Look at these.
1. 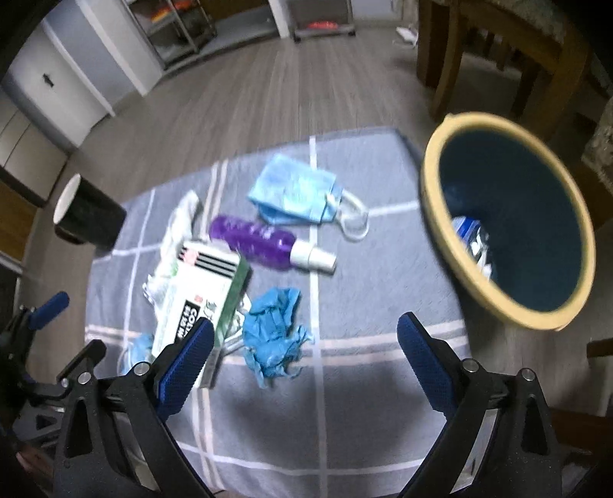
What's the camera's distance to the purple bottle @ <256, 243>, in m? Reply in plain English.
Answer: Maybe 0.203 m.
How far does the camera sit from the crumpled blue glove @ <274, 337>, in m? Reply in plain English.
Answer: Roughly 0.175 m from the viewpoint.
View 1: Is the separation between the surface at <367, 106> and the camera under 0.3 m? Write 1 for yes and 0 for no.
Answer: 0
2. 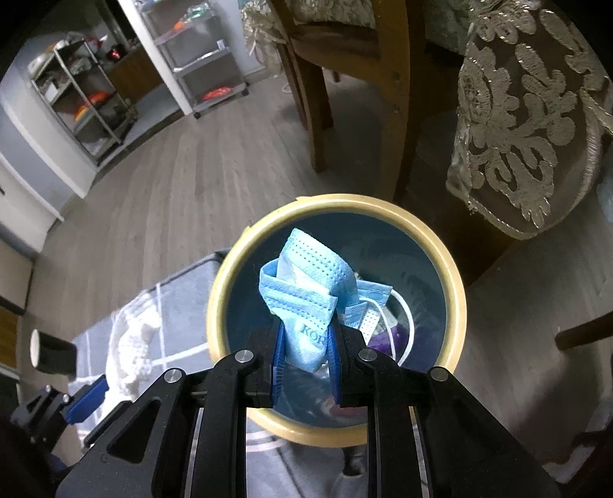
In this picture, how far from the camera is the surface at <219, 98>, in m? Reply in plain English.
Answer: Estimated at 1.046 m.
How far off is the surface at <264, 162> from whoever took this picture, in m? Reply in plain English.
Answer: Looks like 0.727 m.
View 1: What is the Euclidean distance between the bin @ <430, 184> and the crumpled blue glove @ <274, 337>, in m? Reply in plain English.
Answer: It's about 0.184 m.
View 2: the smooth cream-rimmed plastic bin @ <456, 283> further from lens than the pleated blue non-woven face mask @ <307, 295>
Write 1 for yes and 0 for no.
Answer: 1
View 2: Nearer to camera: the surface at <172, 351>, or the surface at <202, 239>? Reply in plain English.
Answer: The surface at <172, 351> is closer to the camera.
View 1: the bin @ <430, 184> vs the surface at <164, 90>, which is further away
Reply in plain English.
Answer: The surface at <164, 90> lies farther out.
